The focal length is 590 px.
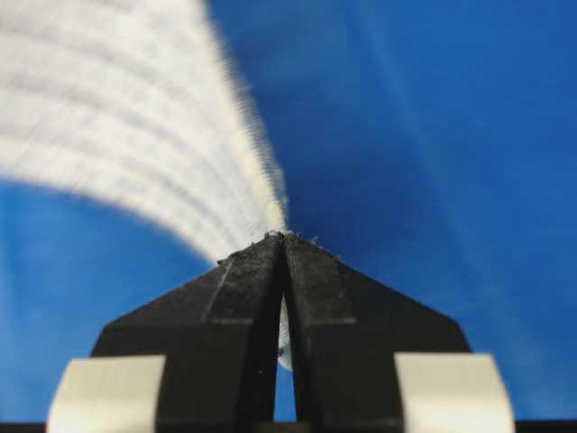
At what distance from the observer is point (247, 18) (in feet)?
1.335

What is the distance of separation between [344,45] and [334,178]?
0.322 feet

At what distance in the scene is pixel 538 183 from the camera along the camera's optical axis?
1.138 feet

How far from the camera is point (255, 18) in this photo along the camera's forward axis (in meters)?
0.406

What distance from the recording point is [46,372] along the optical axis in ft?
1.051

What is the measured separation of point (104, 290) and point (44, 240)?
0.170 ft

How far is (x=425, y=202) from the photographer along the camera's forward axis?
1.146 feet

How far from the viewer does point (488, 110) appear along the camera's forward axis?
367mm

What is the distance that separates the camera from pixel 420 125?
14.46 inches

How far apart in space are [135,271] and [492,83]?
0.251m

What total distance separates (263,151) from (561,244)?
0.184 meters

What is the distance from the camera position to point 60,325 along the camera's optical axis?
330mm

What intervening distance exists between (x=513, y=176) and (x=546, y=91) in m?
0.064

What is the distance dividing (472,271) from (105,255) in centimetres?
21.3

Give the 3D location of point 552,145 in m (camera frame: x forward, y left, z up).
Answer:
(0.355, -0.162, 0.050)

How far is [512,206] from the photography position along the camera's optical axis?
34.4cm

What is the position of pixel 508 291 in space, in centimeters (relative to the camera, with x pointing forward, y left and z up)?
(32.6, -12.4, -3.5)

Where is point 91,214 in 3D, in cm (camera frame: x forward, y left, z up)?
(35.5, 11.8, 0.8)
